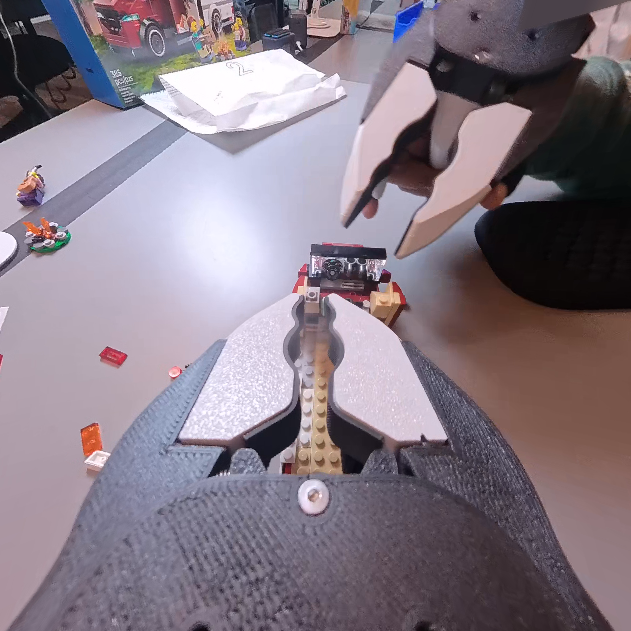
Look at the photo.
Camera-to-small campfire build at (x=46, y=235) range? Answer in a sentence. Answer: It's roughly 23.6 centimetres from the lens.
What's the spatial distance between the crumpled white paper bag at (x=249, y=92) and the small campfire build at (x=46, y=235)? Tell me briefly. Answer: Roughly 30.2 centimetres in a straight line.
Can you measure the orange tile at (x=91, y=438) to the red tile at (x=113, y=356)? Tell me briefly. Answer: Estimated: 5.4 centimetres.
